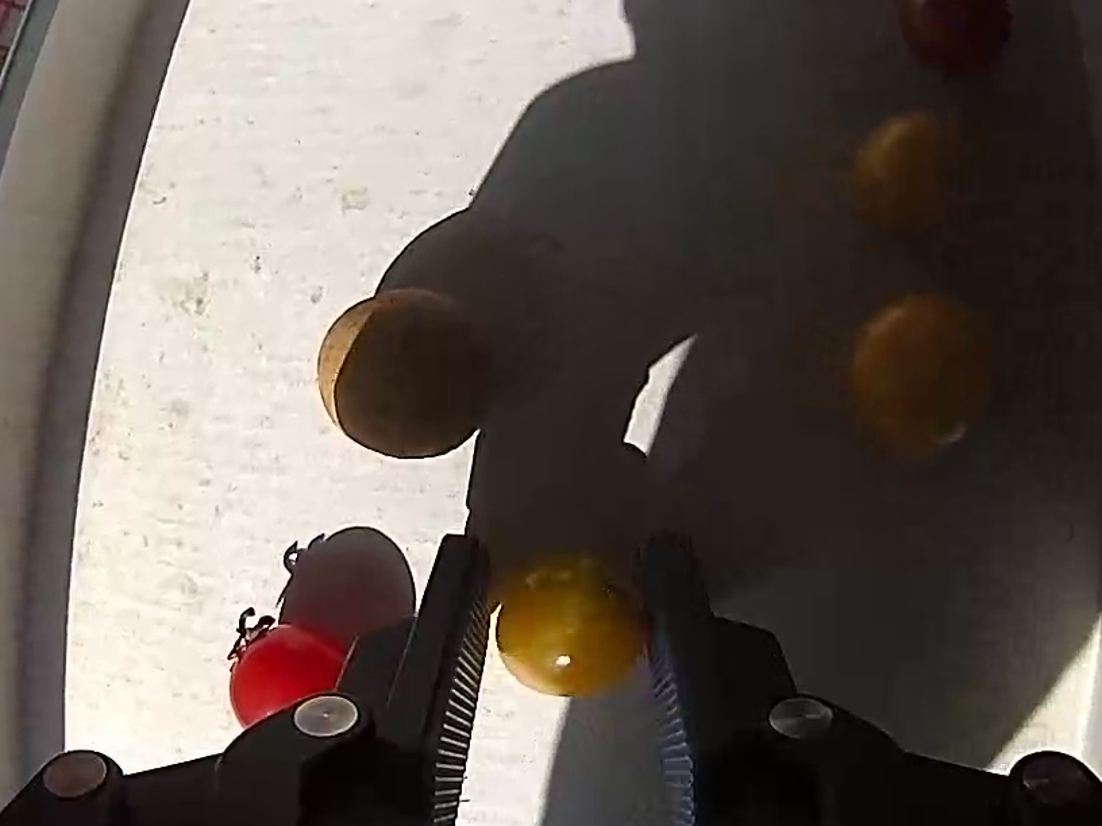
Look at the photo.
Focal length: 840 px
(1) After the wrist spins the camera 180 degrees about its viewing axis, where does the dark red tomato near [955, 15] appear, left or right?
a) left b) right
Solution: a
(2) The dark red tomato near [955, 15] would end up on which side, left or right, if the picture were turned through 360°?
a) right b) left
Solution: a
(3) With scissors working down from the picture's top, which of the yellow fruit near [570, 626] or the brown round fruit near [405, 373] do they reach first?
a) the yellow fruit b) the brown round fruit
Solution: b
